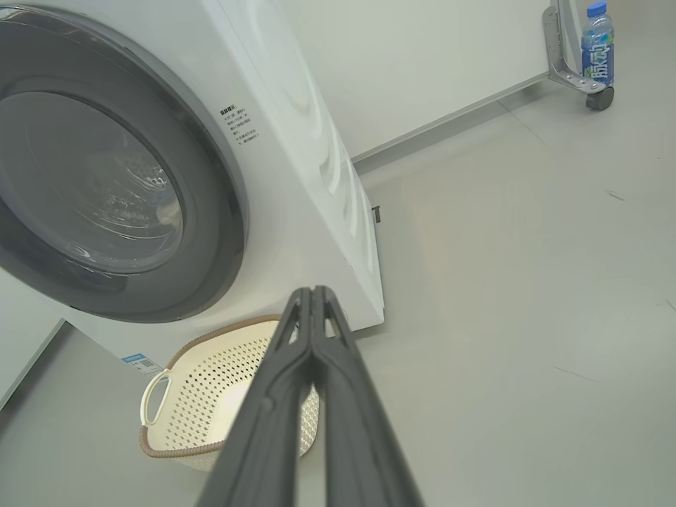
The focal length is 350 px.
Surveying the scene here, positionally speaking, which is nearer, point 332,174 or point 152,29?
point 152,29

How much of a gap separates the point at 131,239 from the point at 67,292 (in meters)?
0.14

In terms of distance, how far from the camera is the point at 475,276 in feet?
2.19

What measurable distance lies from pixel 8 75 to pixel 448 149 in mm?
1000

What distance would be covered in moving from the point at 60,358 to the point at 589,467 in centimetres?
157.0

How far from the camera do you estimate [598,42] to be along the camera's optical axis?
0.86 metres

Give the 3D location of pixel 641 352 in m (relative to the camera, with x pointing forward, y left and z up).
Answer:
(0.459, -0.388, -0.127)

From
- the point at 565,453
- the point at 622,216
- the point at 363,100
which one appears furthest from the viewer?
the point at 363,100

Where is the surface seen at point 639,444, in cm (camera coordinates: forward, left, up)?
(39.2, -33.3, -21.2)

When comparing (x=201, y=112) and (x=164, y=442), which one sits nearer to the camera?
(x=201, y=112)

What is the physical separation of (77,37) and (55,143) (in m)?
0.21

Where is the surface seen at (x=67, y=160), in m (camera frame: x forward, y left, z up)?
(0.489, 0.407, 0.140)

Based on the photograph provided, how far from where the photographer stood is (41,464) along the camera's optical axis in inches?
32.27

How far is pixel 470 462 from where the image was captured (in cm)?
45.1

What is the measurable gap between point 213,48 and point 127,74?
9.2cm

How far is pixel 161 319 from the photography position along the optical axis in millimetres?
590

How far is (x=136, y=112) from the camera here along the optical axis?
0.38 meters

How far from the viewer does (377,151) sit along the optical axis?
3.618 ft

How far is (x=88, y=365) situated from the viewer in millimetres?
1089

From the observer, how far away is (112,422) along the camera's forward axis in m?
0.82

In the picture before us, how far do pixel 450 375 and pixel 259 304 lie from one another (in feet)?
1.09

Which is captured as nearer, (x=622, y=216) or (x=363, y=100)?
(x=622, y=216)

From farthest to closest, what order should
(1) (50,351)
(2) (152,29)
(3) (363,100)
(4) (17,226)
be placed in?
1. (1) (50,351)
2. (3) (363,100)
3. (4) (17,226)
4. (2) (152,29)
